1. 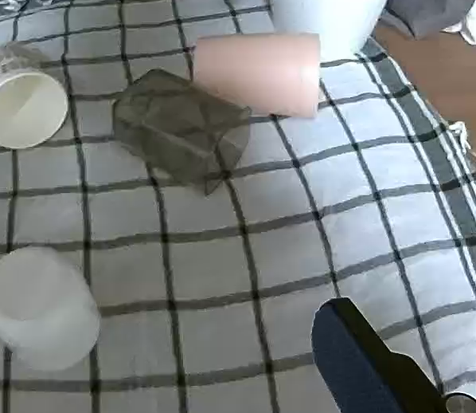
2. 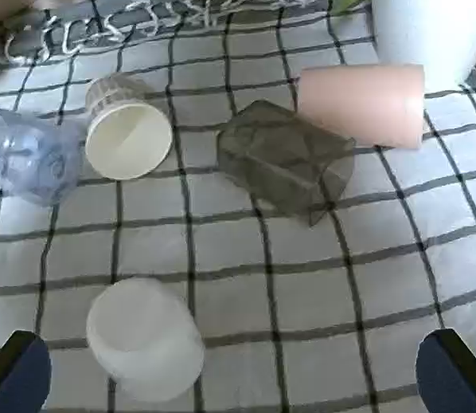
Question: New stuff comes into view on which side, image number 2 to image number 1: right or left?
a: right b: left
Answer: a: right

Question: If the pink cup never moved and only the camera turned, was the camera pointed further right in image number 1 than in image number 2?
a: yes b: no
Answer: a: yes

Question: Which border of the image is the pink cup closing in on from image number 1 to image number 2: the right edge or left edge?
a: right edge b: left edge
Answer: a: right edge

